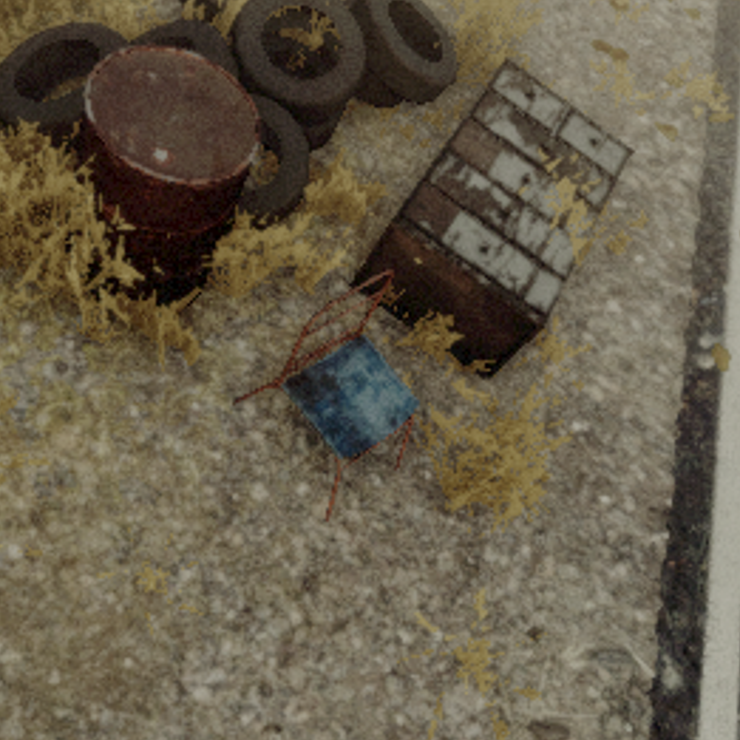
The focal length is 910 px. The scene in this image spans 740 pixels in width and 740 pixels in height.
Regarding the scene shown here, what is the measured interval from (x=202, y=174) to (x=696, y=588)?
267 centimetres

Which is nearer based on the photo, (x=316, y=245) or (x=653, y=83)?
(x=316, y=245)

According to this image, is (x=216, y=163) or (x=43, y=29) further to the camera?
(x=43, y=29)

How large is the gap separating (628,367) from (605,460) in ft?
1.90

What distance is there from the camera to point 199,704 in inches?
120

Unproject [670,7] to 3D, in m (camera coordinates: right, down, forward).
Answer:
(2.02, -2.42, 6.15)

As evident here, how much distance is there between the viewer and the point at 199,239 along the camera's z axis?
10.8 feet

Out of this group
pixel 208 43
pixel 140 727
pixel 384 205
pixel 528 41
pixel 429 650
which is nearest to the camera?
pixel 140 727

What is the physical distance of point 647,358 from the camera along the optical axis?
4.53 m

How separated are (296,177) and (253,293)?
53 centimetres

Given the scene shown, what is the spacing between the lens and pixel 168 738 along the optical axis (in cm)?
297

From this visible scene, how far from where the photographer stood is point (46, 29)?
3840 mm

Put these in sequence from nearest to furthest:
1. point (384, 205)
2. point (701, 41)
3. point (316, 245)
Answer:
1. point (316, 245)
2. point (384, 205)
3. point (701, 41)

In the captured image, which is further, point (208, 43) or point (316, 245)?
point (316, 245)

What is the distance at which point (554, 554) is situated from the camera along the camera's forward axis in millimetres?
3840

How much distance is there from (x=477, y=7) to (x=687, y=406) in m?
2.26

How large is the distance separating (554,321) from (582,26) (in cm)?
231

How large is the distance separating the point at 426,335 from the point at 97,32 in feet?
6.02

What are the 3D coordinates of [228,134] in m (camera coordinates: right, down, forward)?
(-0.48, -0.79, 3.12)

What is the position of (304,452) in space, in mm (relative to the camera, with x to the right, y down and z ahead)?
(-259, 336, 3639)

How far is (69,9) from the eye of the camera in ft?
14.0

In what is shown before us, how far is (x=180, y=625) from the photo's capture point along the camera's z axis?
3150mm

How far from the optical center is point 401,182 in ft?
14.8
